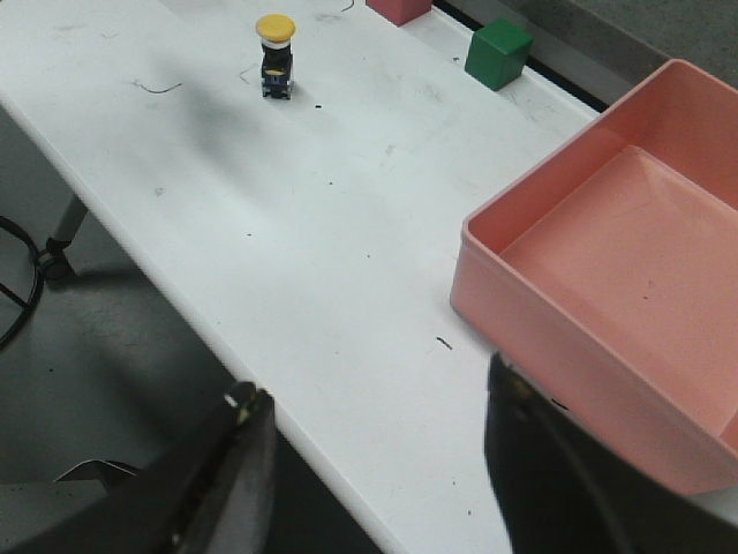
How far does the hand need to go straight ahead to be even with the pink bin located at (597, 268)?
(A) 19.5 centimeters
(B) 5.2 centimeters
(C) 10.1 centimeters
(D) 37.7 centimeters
D
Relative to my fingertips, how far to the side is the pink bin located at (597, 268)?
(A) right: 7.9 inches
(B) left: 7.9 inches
A
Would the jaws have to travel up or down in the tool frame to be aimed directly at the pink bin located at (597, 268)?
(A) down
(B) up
A
